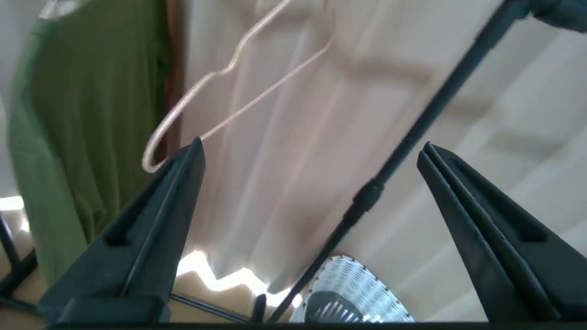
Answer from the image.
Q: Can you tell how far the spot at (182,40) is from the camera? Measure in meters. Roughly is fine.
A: 0.52 m.
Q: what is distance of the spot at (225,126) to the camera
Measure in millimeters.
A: 638 mm.
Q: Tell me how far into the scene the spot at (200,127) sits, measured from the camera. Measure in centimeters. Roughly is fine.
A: 65 cm.
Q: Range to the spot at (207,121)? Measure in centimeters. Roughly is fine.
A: 63 cm.
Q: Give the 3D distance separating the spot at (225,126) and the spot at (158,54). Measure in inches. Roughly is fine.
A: 7 in.
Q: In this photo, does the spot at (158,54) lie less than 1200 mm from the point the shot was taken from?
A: Yes.
